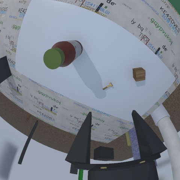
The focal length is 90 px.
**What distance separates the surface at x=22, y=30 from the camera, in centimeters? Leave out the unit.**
17.0

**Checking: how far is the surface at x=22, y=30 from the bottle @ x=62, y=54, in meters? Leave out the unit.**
0.235

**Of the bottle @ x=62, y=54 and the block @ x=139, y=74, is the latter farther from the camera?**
yes

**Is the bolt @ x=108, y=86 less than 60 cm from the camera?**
yes

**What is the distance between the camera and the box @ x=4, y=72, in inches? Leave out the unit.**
8.9

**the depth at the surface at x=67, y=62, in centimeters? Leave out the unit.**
13.5

